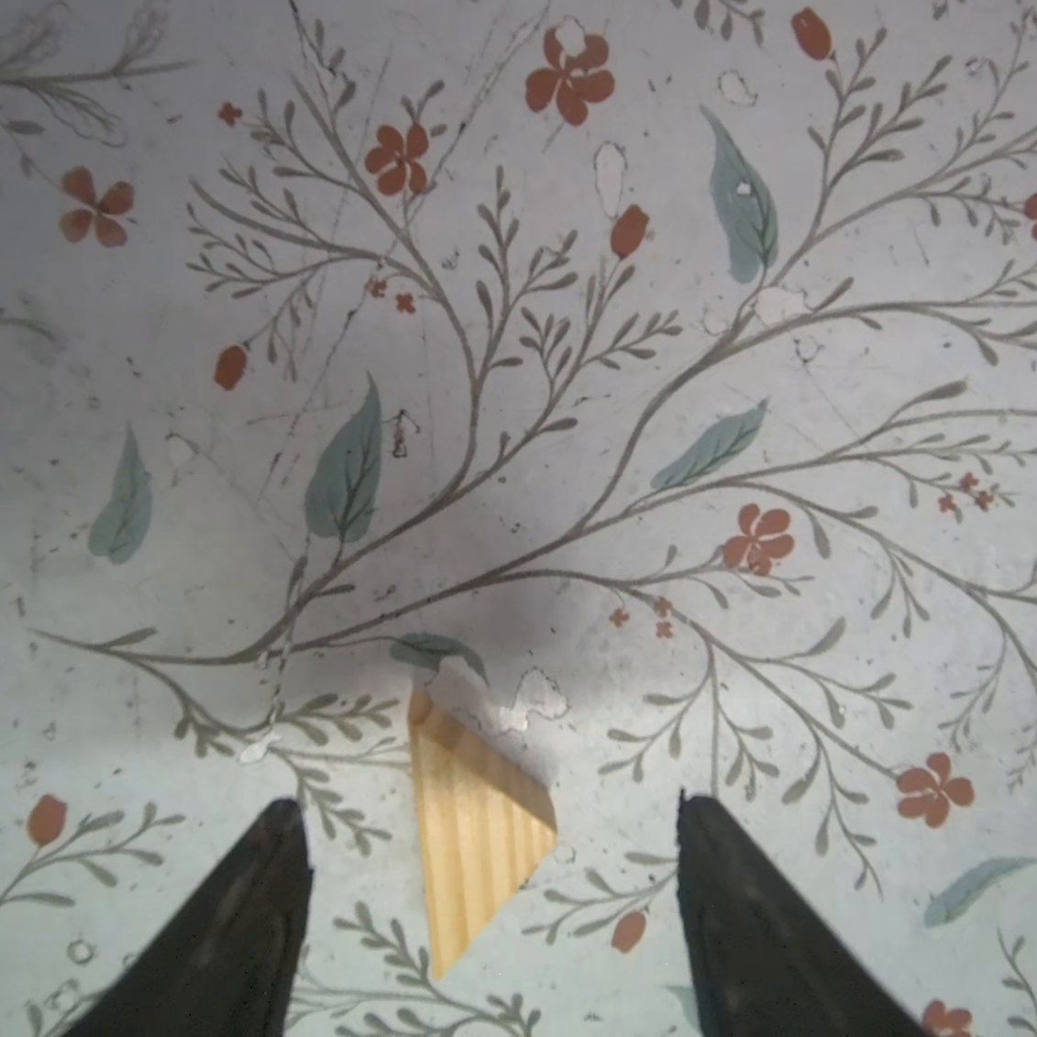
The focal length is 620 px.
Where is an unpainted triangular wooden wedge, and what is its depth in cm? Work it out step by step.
Pixel: (486, 817)
Edges: (420, 836), (554, 822)
Size in pixels = √((554 − 420)² + (836 − 822)²) = 135 px
Actual size ≈ 2.7 cm
Depth = focal length × actual size ÷ size in pixels = 620 × 2.7 ÷ 135 = 12.4 cm
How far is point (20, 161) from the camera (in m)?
0.115
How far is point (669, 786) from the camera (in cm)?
14.1
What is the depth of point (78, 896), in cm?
13.6
